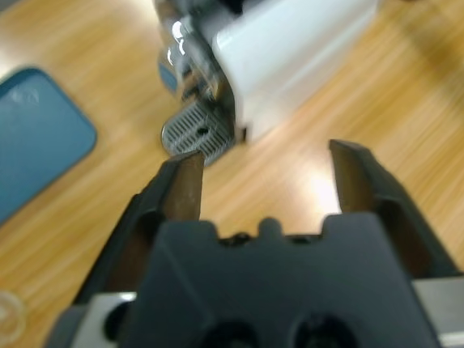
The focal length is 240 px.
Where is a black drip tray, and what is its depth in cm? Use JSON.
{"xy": [195, 129], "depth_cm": 33.0}
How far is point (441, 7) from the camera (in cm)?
45.1
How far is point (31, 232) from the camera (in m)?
0.308
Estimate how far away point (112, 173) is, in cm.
33.2
